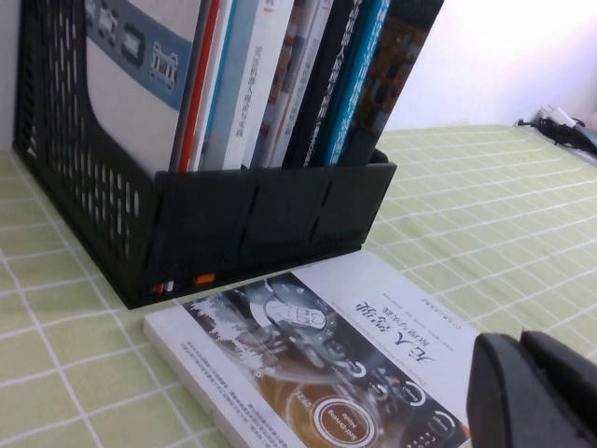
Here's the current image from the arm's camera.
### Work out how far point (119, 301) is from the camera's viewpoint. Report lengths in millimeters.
The camera is 424 millimetres from point (119, 301).

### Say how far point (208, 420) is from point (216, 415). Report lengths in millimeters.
Close to 7 millimetres.

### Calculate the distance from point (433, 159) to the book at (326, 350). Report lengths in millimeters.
That's roughly 547 millimetres.

